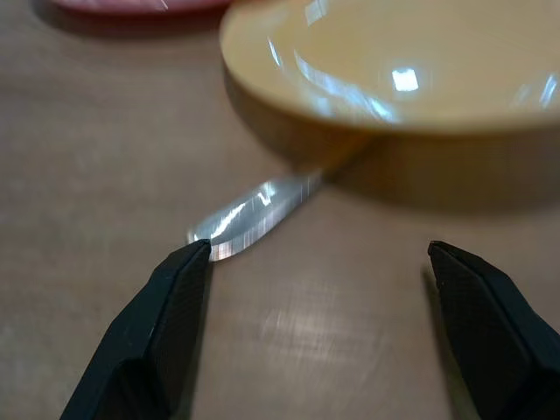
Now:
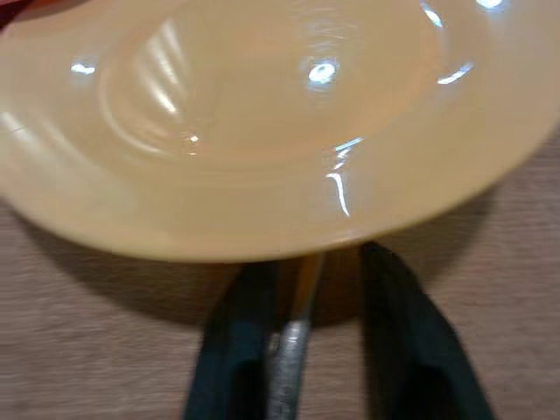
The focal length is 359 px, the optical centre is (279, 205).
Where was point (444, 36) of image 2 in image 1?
out of view
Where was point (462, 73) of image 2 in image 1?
out of view
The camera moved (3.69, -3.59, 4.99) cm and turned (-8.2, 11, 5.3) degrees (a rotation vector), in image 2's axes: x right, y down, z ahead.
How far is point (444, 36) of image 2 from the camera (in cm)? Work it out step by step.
In image 1: out of view, so can't triangulate
Depth by eye ≈ 12.0 cm
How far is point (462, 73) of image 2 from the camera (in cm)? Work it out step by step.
In image 1: out of view, so can't triangulate
Depth by eye ≈ 10.9 cm
